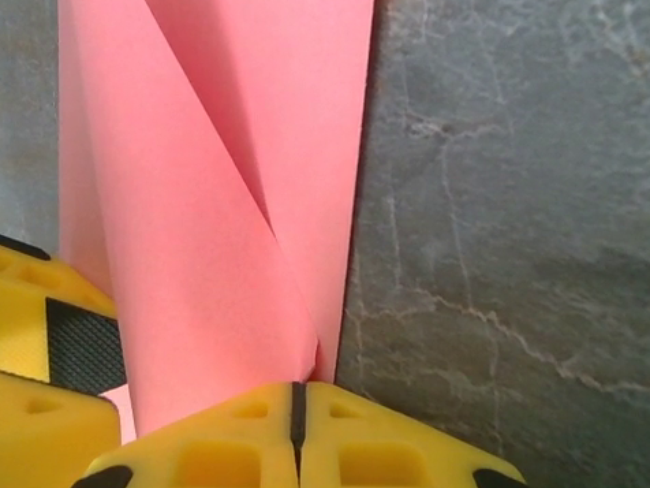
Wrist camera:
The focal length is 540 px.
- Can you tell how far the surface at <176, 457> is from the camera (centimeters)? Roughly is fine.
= 7
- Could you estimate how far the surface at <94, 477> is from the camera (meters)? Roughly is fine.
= 0.06
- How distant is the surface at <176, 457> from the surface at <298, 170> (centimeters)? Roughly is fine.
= 4
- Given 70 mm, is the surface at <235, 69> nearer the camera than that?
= no
